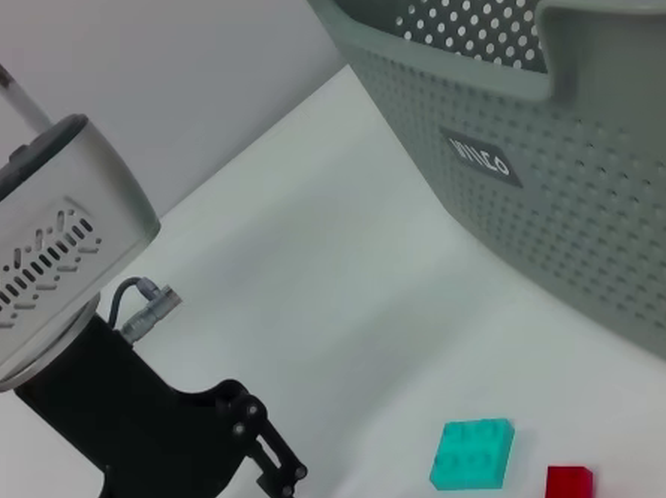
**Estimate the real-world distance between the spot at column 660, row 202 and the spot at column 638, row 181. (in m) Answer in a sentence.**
The Euclidean distance from the spot at column 660, row 202 to the spot at column 638, row 181 measures 0.009 m.

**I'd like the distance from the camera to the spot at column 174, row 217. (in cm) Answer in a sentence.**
The spot at column 174, row 217 is at a depth of 79.7 cm.

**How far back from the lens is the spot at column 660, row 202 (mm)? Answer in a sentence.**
Seen from the camera, the spot at column 660, row 202 lies at a depth of 276 mm.

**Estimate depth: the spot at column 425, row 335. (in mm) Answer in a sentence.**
The spot at column 425, row 335 is at a depth of 481 mm.

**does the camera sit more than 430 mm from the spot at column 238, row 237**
Yes

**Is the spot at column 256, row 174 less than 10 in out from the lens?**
No

